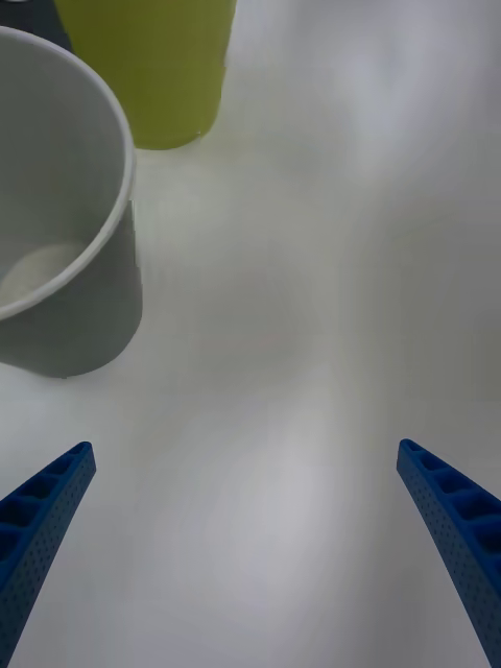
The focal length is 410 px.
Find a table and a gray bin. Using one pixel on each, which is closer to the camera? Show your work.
Table: pixel (334, 313), depth ~ 48.4 cm
Gray bin: pixel (63, 208), depth ~ 43.3 cm
Depths: 43.3 < 48.4
Answer: gray bin
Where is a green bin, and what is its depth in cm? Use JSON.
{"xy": [145, 62], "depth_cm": 40.3}
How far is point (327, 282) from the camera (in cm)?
49.6
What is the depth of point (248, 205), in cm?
51.8
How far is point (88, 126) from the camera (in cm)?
32.2
